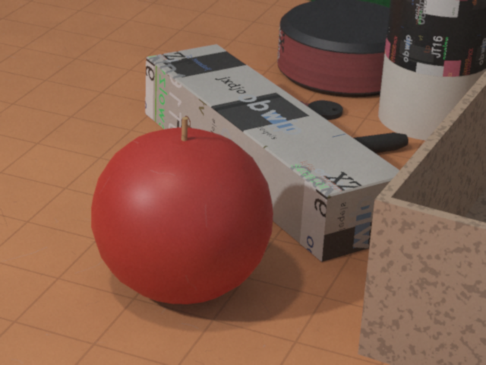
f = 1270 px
[INFO] depth at the can located at (334, 46): 754 millimetres
[INFO] measured depth of the plug located at (383, 141): 700 millimetres
[INFO] camera range to the box located at (281, 141): 630 millimetres
[INFO] pixel (371, 353) or pixel (201, 127) in front: pixel (371, 353)
